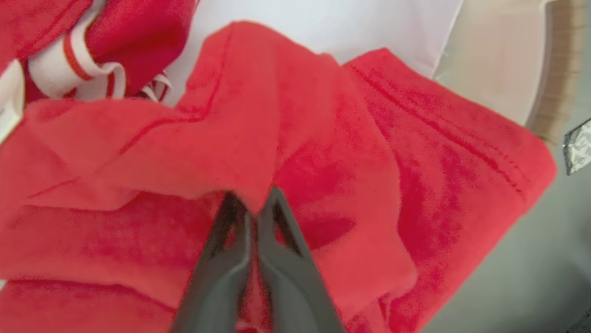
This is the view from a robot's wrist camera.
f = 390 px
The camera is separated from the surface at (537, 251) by 449 mm.
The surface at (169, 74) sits 173 mm from the camera.
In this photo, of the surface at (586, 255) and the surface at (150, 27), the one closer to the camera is the surface at (150, 27).
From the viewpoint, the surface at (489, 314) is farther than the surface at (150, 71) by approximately 281 mm.
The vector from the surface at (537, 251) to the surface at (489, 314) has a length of 86 mm.
